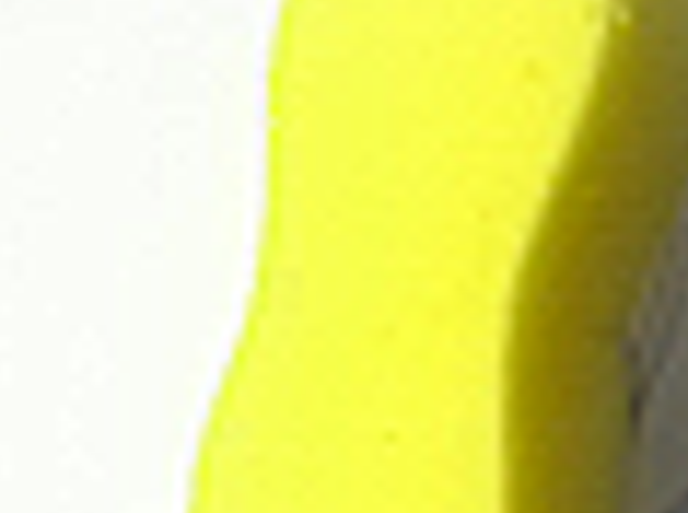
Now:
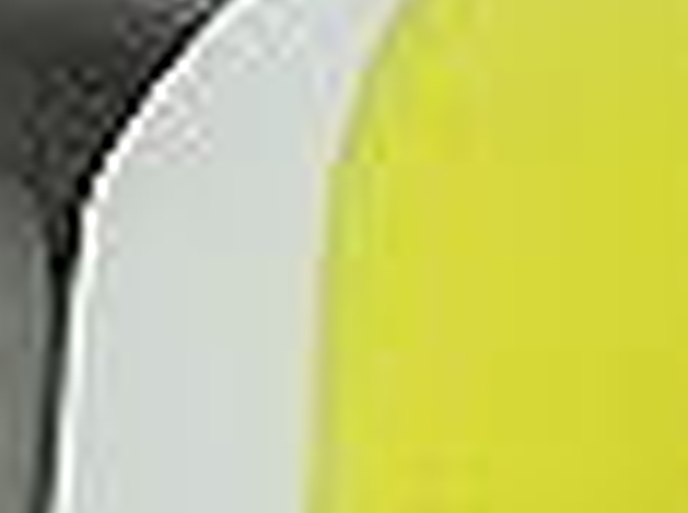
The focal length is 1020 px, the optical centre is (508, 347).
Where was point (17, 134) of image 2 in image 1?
out of view
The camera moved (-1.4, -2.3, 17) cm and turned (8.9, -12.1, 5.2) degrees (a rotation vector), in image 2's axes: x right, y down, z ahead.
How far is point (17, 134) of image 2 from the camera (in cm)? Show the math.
In image 1: out of view, so can't triangulate
Estimated depth ≈ 67.6 cm
